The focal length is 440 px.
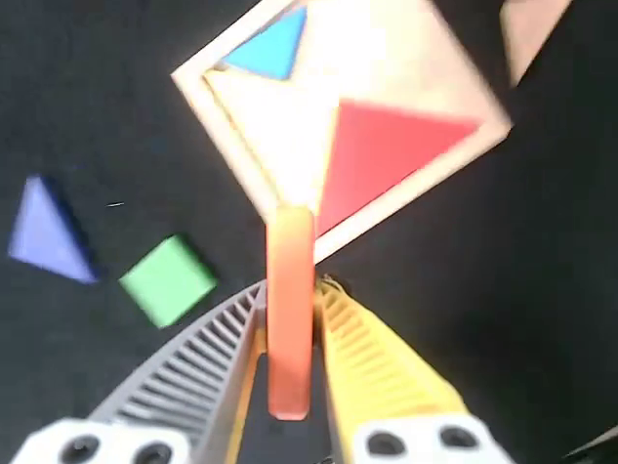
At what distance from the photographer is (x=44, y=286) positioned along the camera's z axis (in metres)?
0.253

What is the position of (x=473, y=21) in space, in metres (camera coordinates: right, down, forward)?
(0.078, -0.101, 0.215)

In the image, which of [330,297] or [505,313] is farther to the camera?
[505,313]

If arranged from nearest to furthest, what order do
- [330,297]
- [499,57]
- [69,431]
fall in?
[69,431] < [330,297] < [499,57]

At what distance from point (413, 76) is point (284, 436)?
0.206m

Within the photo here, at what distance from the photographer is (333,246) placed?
0.233 metres

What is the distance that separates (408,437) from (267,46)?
0.653ft

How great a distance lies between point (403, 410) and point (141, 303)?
20.1cm

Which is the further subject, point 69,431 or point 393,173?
point 393,173

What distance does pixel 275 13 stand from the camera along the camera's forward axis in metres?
0.220

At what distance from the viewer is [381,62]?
0.220m

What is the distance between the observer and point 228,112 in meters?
0.229

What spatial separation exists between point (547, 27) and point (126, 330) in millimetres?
267

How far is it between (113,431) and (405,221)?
0.183m

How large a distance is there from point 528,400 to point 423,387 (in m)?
0.187

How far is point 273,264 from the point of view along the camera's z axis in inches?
4.32

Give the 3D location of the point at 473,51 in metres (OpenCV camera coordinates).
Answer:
(0.080, -0.087, 0.217)

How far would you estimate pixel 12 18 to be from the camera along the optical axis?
0.781 feet

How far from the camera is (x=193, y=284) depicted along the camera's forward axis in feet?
0.785

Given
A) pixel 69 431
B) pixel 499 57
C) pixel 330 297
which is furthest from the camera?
pixel 499 57

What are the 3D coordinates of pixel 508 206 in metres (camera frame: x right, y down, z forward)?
(0.100, -0.013, 0.226)

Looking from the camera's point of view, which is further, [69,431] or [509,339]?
[509,339]

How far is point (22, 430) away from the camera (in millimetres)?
269
